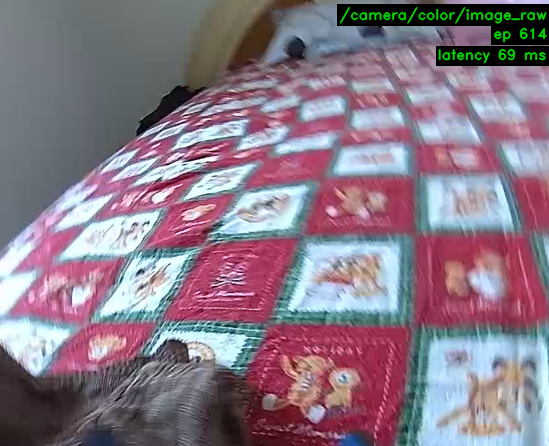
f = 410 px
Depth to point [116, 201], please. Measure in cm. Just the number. 58.6
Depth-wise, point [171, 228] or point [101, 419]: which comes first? point [101, 419]
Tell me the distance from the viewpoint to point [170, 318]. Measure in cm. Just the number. 30.2
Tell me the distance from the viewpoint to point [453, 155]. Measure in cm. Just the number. 40.7
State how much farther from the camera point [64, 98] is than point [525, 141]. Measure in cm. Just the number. 123.9
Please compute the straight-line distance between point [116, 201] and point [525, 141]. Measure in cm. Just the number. 55.8
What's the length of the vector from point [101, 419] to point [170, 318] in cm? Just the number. 11.8
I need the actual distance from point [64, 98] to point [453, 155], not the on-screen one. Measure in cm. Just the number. 175.0
